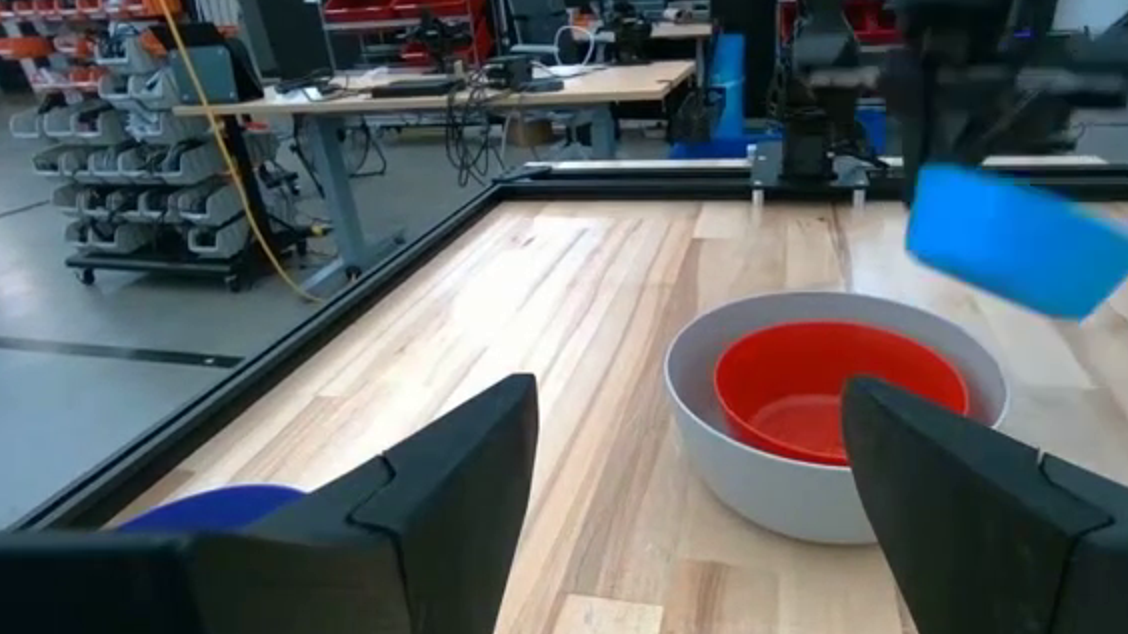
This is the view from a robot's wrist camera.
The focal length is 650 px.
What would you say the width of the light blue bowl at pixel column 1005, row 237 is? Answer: 1.9 inches.
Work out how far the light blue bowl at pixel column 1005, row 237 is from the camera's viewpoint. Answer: 11.3 inches.
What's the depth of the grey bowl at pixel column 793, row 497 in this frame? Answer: 10.5 inches.
